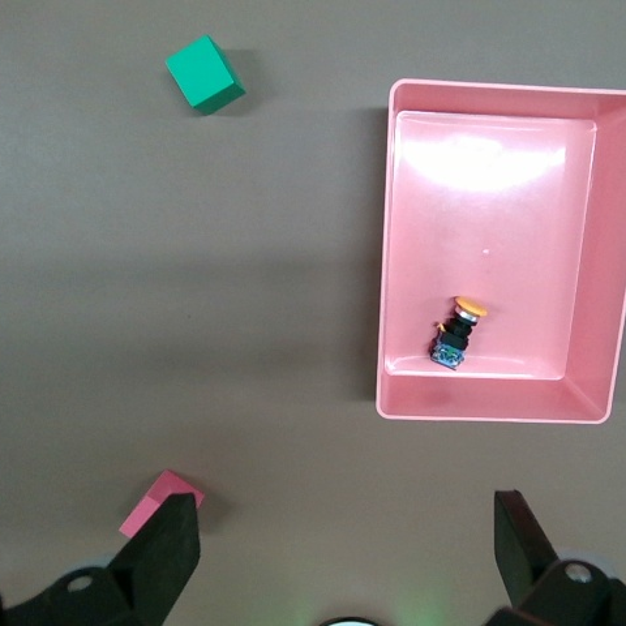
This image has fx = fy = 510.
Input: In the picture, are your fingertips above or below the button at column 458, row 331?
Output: Below.
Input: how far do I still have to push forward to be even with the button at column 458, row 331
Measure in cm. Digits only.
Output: 41
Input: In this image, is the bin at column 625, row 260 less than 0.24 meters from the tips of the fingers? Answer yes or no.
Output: No.
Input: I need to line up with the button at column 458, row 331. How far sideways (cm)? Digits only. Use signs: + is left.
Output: -10
